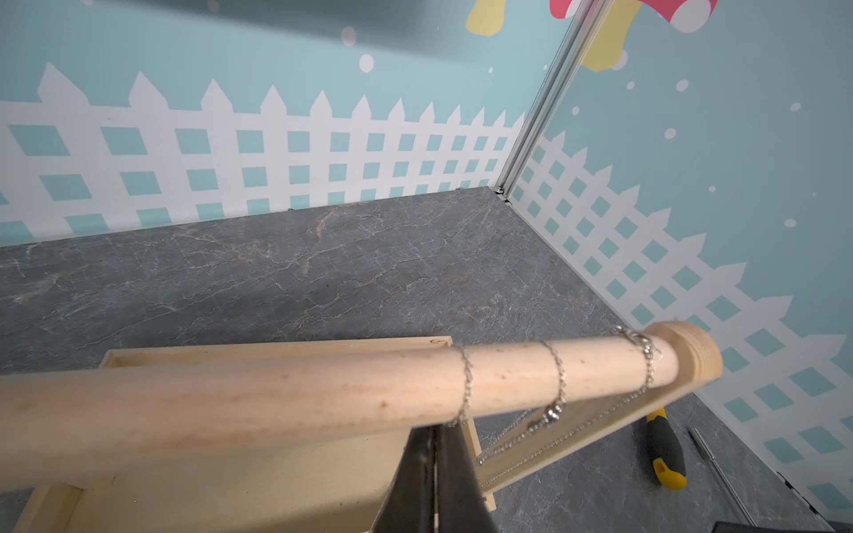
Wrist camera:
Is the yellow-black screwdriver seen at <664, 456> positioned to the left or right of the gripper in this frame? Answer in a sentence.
Compared with the jaws, the yellow-black screwdriver seen at <664, 456> is off to the right.
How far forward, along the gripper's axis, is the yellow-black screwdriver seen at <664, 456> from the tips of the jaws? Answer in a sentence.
The remaining forward travel before the fingers are even with the yellow-black screwdriver seen at <664, 456> is 14.3 cm.
